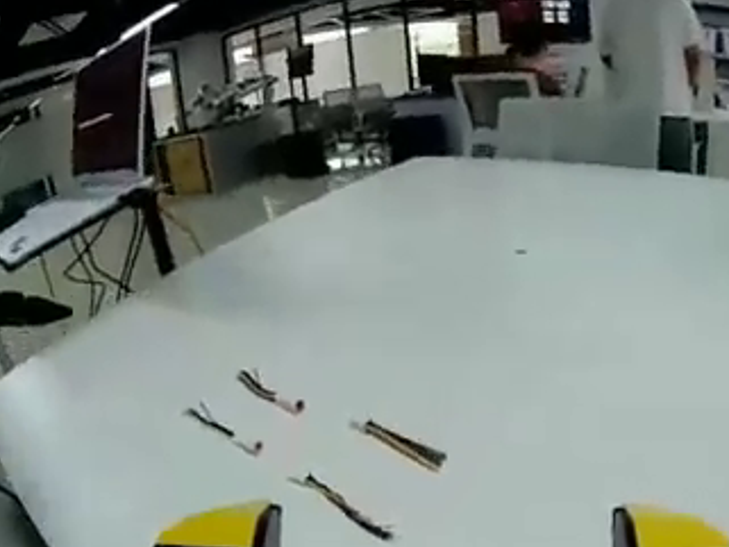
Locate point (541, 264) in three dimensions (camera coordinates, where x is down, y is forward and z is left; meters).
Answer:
(-0.013, 0.567, -0.218)

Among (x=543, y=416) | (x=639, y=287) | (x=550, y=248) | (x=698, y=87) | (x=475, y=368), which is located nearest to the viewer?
(x=543, y=416)

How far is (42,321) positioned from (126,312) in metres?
0.322

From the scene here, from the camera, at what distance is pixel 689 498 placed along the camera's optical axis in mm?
222

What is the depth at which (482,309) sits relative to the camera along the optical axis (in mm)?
484

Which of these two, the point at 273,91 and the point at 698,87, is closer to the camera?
the point at 698,87

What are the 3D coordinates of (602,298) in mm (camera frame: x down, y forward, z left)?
(25, 466, -252)

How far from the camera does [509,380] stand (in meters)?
0.371

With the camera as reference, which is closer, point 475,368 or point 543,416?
point 543,416

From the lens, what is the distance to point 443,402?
14.21 inches

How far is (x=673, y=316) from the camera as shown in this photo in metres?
0.408

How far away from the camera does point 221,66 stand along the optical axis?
6056mm

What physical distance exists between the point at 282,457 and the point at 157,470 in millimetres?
106

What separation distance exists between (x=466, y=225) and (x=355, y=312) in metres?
0.289

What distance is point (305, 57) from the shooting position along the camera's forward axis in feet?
15.087

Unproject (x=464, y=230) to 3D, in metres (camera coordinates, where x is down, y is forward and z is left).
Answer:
(-0.066, 0.713, -0.150)

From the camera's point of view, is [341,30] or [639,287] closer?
[639,287]

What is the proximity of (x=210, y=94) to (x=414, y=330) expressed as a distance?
5.663 m

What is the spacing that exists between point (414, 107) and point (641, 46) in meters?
2.709

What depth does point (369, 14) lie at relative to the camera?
17.908ft

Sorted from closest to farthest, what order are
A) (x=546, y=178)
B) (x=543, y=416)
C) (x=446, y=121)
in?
(x=543, y=416) < (x=546, y=178) < (x=446, y=121)

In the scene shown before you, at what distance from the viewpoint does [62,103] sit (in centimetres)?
456.7

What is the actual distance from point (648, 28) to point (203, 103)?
4.808 m
